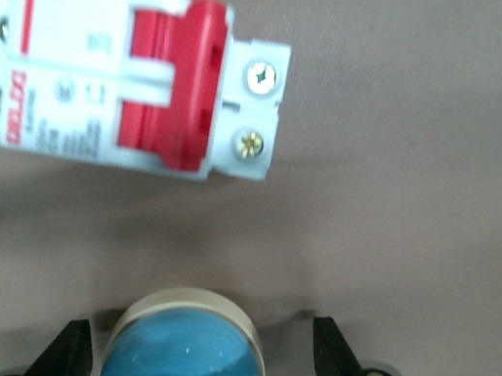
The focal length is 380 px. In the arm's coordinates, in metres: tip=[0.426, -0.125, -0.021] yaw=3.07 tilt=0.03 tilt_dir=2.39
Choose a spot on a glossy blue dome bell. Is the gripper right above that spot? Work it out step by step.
Glossy blue dome bell: at (182, 367)
Where the gripper would land: (201, 325)
Offset right in the image ≈ -0.004 m
Offset up in the image ≈ 0.010 m (measured parallel to the ground, though from here the point appears below the landing spot)
Image right, in the arm's axes = (cos(yaw), sin(yaw)) = (cos(3.07), sin(3.07)) = (-0.997, 0.072)
Image up, in the arm's axes = (-sin(yaw), cos(yaw)) = (-0.072, -0.997)
Move = offset right × image right + offset up × image up = -0.004 × (-0.997, 0.072) + 0.010 × (-0.072, -0.997) = (0.003, -0.010) m
Goal = tip + move = (0.426, -0.125) + (0.003, -0.010) = (0.429, -0.135) m
Distance to move = √(0.003² + (-0.010)²) = 0.010 m
Lined up (within 0.02 m)? 0.010 < 0.02, so yes
